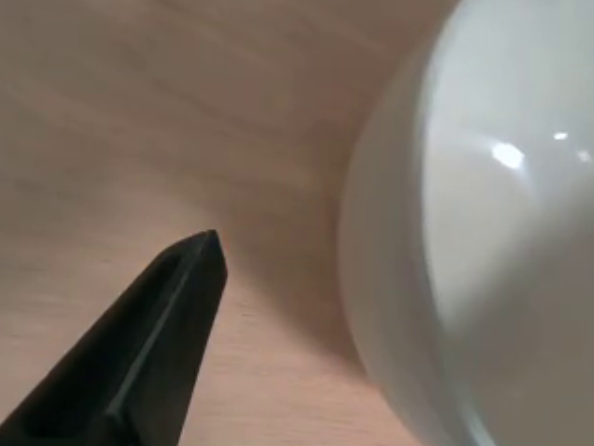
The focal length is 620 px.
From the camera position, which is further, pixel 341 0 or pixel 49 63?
pixel 341 0

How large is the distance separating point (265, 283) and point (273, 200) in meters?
0.021

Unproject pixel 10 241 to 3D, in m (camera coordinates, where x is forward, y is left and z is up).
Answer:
(0.127, 0.053, -0.004)

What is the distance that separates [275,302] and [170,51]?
0.210 ft

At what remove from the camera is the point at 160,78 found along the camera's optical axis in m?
0.151

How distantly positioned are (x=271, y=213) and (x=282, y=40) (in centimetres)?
4.9

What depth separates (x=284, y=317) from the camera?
0.510 feet

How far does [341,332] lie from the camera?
0.535 feet

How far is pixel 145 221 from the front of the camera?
14.2 cm

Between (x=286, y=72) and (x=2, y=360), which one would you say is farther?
(x=286, y=72)

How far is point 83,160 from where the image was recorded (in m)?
0.138

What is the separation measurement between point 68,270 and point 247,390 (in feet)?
0.161

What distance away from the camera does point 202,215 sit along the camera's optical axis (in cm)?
14.9

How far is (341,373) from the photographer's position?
0.527ft

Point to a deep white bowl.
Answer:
(561, 249)

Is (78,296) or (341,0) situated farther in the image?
(341,0)

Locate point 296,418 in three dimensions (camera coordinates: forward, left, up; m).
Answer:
(0.154, 0.000, -0.050)

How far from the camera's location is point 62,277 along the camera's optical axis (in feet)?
0.433
